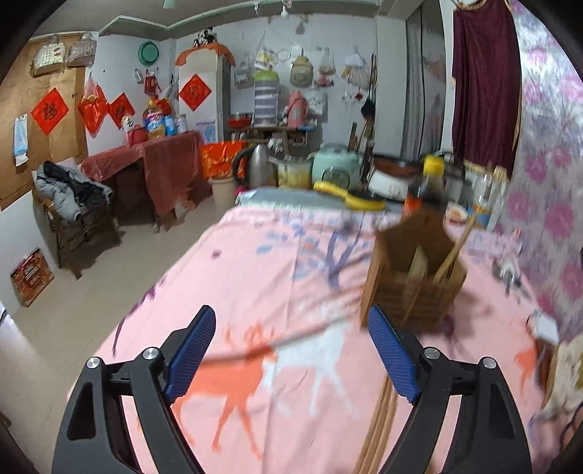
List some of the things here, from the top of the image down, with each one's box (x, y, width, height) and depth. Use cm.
1. pink thermos: [287, 90, 22, 38]; 182.5 cm
2. silver electric kettle: [232, 144, 45, 45]; 98.5 cm
3. bottle with yellow cap: [402, 155, 47, 63]; 29.8 cm
4. brown utensil holder: [360, 211, 107, 120]; 30.2 cm
5. wooden chopstick: [433, 214, 44, 69]; 29.4 cm

